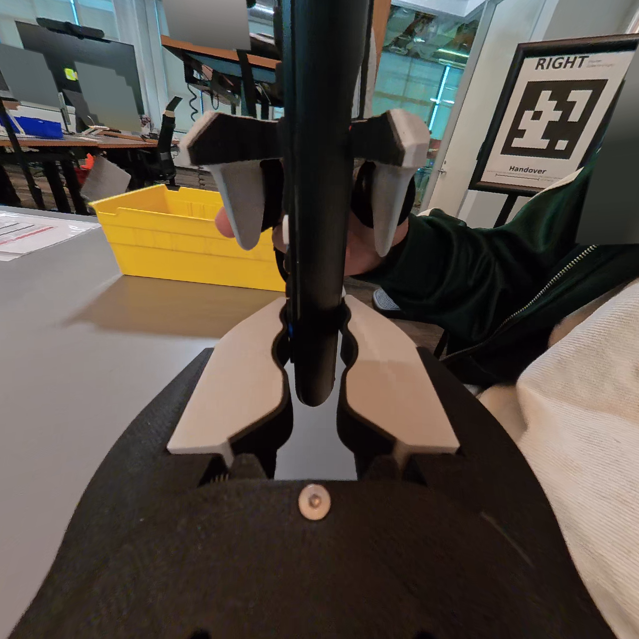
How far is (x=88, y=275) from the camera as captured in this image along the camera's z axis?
390mm

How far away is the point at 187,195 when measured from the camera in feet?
1.712

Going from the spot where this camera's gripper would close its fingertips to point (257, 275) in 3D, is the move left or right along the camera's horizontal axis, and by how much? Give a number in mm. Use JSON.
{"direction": "left", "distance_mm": 93}

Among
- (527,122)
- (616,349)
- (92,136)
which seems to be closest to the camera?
(616,349)

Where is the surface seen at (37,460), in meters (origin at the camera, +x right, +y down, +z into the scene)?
(-0.189, 0.095, 0.180)

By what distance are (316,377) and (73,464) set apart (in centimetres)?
18.9

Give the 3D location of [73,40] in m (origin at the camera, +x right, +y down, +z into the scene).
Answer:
(-3.718, -4.210, 4.045)

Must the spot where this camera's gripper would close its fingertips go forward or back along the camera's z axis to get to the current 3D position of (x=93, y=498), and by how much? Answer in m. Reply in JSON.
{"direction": "back", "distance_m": 0.090}

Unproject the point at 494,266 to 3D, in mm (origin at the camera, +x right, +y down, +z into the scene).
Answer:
(199, -60, 304)

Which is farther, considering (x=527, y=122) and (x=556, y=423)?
(x=527, y=122)

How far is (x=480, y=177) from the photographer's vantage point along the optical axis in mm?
759

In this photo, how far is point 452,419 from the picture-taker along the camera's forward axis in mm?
69

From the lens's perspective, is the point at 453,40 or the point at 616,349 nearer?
the point at 616,349

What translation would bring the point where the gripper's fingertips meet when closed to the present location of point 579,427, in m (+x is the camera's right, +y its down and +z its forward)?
(0.202, 0.093, 0.062)

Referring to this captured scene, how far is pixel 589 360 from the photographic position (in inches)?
8.65

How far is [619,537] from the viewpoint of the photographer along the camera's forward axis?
0.157m

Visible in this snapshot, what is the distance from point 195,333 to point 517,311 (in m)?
0.374

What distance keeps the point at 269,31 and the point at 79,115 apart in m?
4.049

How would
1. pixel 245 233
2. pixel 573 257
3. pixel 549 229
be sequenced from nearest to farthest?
pixel 245 233, pixel 573 257, pixel 549 229

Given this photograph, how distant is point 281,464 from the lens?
0.658 feet

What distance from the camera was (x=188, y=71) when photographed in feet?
4.692

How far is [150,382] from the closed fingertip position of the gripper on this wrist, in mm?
197

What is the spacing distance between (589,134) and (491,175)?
0.196m

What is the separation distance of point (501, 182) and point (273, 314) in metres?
0.899

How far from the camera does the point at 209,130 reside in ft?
0.294

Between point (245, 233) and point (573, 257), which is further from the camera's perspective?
point (573, 257)

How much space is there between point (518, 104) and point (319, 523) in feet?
3.208
